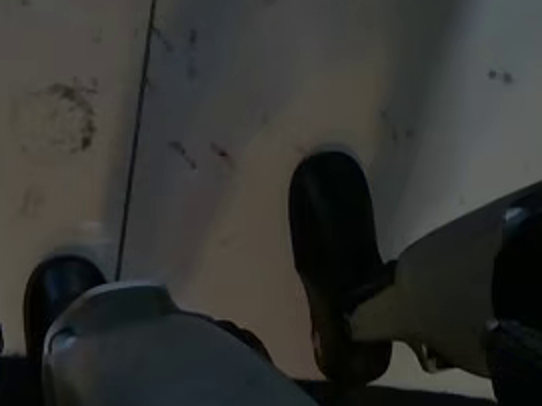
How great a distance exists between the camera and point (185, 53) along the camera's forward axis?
0.629m

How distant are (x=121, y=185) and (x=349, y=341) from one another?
0.214 metres

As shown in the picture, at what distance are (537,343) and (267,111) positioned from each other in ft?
1.821

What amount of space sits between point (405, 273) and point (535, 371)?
1.301ft

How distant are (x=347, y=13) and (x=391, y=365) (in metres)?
0.292

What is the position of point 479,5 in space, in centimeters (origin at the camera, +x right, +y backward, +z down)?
(16.8, -69.5, -16.1)

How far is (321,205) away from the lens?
642 mm

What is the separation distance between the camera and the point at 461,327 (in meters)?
0.411

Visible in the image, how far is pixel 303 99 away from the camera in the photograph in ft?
2.165

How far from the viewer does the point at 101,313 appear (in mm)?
287

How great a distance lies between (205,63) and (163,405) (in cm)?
48.6

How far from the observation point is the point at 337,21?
2.171ft

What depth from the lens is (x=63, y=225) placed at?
60.8cm

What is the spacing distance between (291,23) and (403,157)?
0.144 meters

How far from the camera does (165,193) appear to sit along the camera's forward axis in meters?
0.631

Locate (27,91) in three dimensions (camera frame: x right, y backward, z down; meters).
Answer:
(-0.180, -0.593, -0.083)

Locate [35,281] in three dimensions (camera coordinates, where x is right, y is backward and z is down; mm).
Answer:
(-176, -595, 58)

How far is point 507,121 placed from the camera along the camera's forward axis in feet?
2.341
